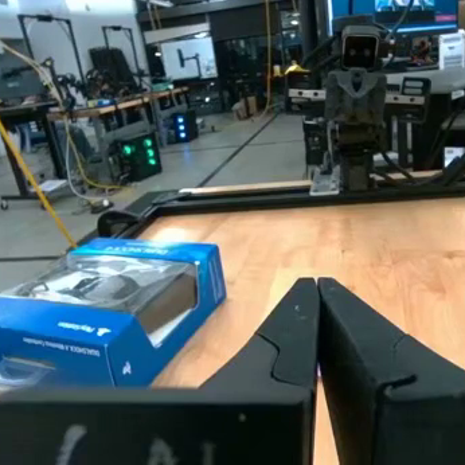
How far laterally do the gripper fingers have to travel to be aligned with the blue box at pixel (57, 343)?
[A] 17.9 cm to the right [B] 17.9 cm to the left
[B]
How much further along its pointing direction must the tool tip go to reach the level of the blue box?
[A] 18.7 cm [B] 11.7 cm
[A]
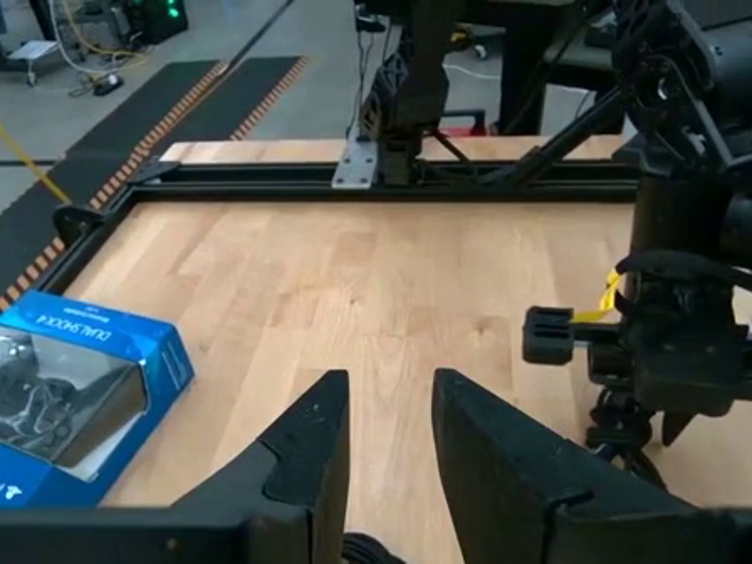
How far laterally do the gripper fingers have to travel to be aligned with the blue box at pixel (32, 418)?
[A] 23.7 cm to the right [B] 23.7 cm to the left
[B]
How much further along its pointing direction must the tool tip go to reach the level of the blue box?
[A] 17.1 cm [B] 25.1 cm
[B]
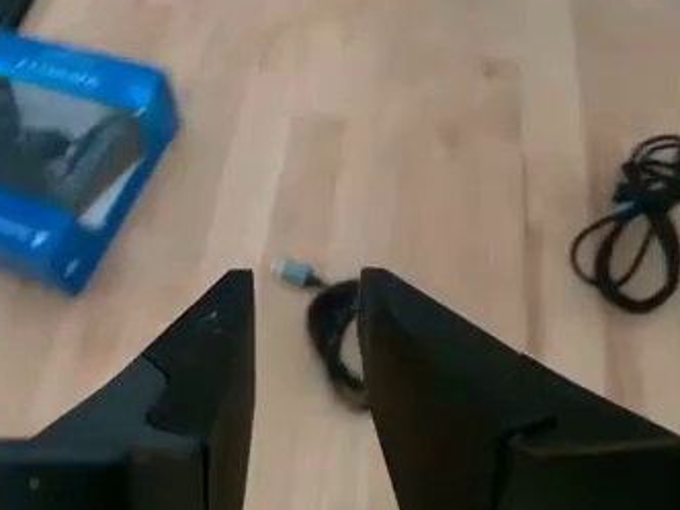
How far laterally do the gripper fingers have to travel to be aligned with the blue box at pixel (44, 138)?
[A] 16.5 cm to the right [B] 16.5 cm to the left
[B]
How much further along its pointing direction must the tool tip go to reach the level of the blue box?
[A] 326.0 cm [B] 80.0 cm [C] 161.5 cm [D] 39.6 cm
[D]
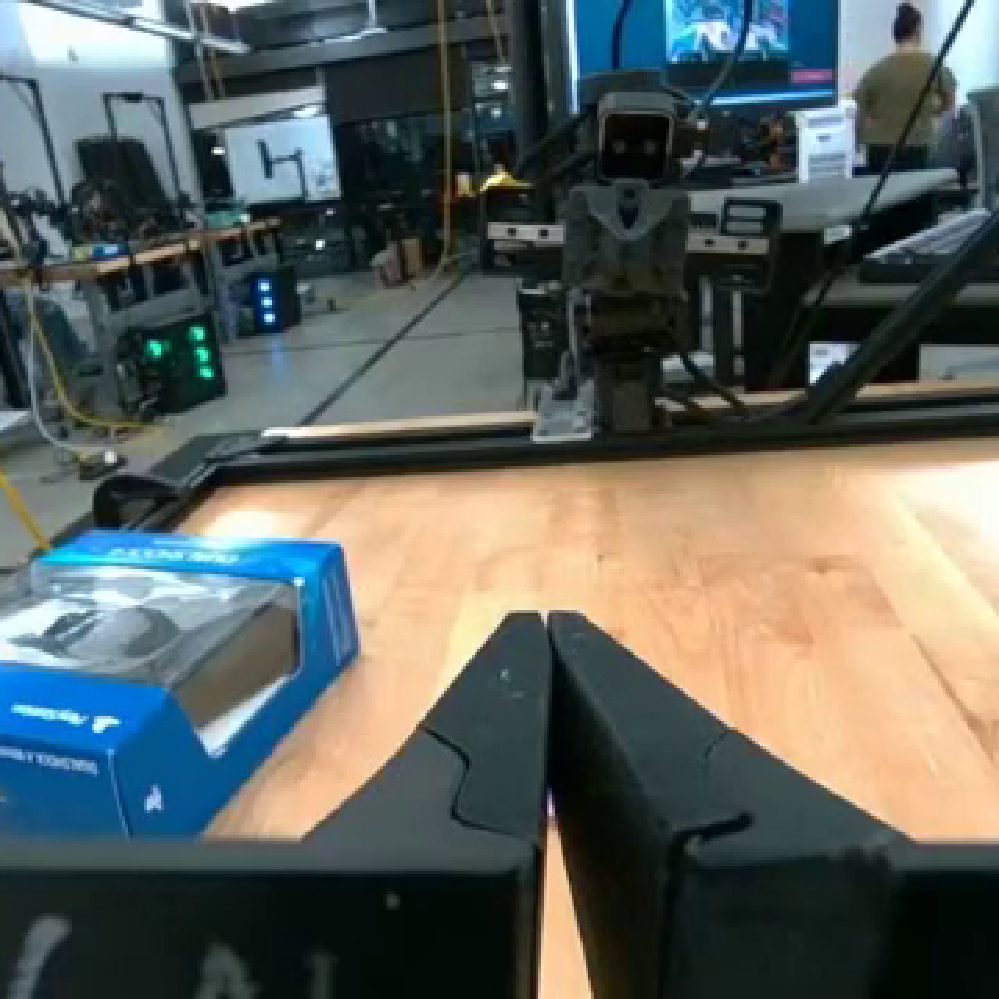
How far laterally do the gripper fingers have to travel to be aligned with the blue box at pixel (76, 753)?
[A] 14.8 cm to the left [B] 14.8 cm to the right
[A]
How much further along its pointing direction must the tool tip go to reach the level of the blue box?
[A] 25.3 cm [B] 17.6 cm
[B]
